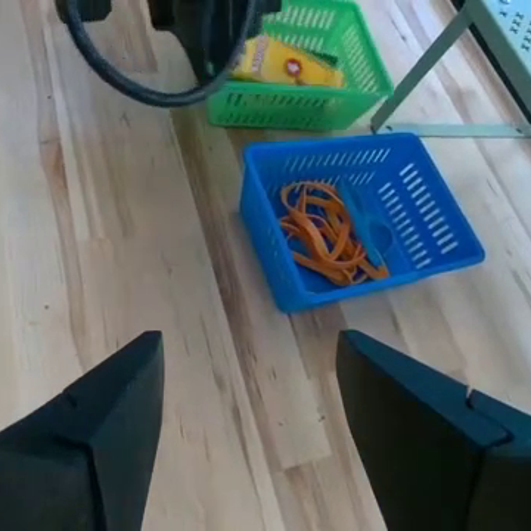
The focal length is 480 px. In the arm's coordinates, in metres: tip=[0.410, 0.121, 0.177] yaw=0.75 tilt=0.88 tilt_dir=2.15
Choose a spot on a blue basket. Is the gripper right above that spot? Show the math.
Blue basket: at (384, 162)
Going straight down, the gripper lands at: (165, 452)
Gap right in the picture ≈ 0.161 m
Gap up in the picture ≈ 0.217 m
Picture right, in the arm's axes = (cos(yaw), sin(yaw)) = (cos(0.75), sin(0.75)) = (0.732, 0.682)
Picture up, in the arm's axes = (-sin(yaw), cos(yaw)) = (-0.682, 0.732)
Move = gap right × picture right + gap up × picture up = 0.161 × (0.732, 0.682) + 0.217 × (-0.682, 0.732) = (-0.030, 0.269) m
New position = tip + move = (0.410, 0.121) + (-0.030, 0.269) = (0.380, 0.390) m
Distance to move = √((-0.030)² + 0.269²) = 0.271 m
Lined up (within 0.02 m)? 0.271 ≥ 0.02, so no
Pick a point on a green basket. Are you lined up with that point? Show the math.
Green basket: at (317, 24)
Going straight down, the gripper lands at: (165, 452)
Gap right in the picture ≈ 0.116 m
Gap up in the picture ≈ 0.362 m
Picture right, in the arm's axes = (cos(yaw), sin(yaw)) = (cos(0.75), sin(0.75)) = (0.732, 0.682)
Picture up, in the arm's axes = (-sin(yaw), cos(yaw)) = (-0.682, 0.732)
Move = gap right × picture right + gap up × picture up = 0.116 × (0.732, 0.682) + 0.362 × (-0.682, 0.732) = (-0.162, 0.344) m
New position = tip + move = (0.410, 0.121) + (-0.162, 0.344) = (0.248, 0.465) m
Distance to move = √((-0.162)² + 0.344²) = 0.380 m
Lined up (within 0.02 m)? 0.380 ≥ 0.02, so no
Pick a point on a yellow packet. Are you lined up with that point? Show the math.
Yellow packet: at (275, 64)
Going straight down, the gripper lands at: (165, 452)
Gap right in the picture ≈ 0.070 m
Gap up in the picture ≈ 0.290 m
Picture right, in the arm's axes = (cos(yaw), sin(yaw)) = (cos(0.75), sin(0.75)) = (0.732, 0.682)
Picture up, in the arm's axes = (-sin(yaw), cos(yaw)) = (-0.682, 0.732)
Move = gap right × picture right + gap up × picture up = 0.070 × (0.732, 0.682) + 0.290 × (-0.682, 0.732) = (-0.147, 0.260) m
New position = tip + move = (0.410, 0.121) + (-0.147, 0.260) = (0.263, 0.381) m
Distance to move = √((-0.147)² + 0.260²) = 0.299 m
Lined up (within 0.02 m)? 0.299 ≥ 0.02, so no
